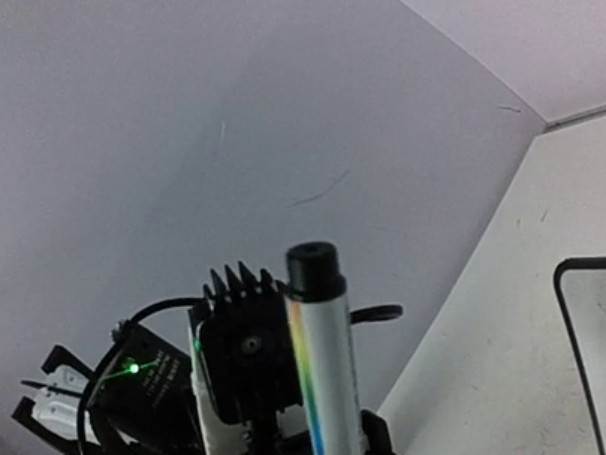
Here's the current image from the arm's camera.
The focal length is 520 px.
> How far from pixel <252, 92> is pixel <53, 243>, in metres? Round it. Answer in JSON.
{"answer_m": 0.39}
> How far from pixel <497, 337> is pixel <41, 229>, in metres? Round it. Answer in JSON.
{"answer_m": 0.68}
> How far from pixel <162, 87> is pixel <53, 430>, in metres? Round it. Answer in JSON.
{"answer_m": 0.55}
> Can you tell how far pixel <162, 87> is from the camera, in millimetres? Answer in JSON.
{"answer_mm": 780}
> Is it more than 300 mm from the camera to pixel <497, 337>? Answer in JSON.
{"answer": true}
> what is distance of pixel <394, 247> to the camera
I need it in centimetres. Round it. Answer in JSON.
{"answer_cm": 84}
